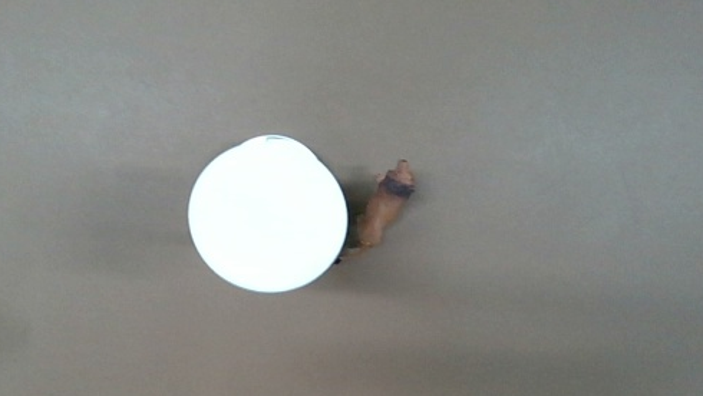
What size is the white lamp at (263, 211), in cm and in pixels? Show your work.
Physical size ≈ 11.6 cm
Opposite edges: (213, 161), (323, 271)
Apparent size = √((323 − 213)² + (271 − 161)²) = 156 px
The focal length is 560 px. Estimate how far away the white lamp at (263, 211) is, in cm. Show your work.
Depth = focal length × physical size ÷ apparent size = 560 × 11.6 ÷ 156 = 41.6 cm
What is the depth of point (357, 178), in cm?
61.8
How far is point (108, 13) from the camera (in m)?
0.584
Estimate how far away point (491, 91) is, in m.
0.603
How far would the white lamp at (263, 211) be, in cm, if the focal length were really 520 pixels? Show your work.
Depth = focal length × physical size ÷ apparent size = 520 × 11.6 ÷ 156 = 38.7 cm
